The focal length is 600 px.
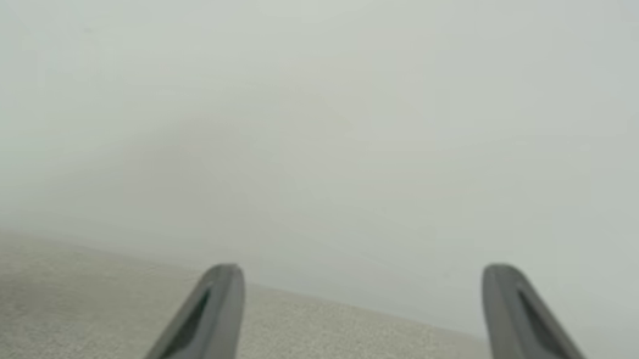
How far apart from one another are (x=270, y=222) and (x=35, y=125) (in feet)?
0.988

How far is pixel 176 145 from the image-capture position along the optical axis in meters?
0.665

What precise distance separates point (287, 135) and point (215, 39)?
4.66 inches

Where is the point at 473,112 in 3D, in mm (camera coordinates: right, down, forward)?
(145, -63, 561)

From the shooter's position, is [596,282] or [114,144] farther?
[114,144]

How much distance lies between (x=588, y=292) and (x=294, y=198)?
1.032 feet

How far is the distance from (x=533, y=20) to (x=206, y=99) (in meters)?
0.329

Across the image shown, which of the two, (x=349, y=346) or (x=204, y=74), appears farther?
(x=204, y=74)

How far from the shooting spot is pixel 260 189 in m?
0.645

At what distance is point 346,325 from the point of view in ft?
1.405

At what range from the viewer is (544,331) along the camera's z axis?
0.085 m

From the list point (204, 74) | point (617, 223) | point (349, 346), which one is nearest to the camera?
point (349, 346)

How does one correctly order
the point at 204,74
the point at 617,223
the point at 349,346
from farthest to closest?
the point at 204,74, the point at 617,223, the point at 349,346

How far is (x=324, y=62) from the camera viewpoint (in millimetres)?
593

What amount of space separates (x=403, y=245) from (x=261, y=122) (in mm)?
193

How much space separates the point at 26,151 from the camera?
0.730m

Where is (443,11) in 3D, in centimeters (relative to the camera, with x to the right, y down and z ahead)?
(11.2, -15.1, 55.0)

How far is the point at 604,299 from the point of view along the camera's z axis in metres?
0.563

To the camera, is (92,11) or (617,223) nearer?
(617,223)

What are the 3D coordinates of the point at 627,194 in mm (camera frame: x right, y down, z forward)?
(286, 13, 535)

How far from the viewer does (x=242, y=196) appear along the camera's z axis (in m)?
0.655

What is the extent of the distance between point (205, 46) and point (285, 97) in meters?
0.097

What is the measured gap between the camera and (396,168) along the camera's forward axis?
1.951 ft
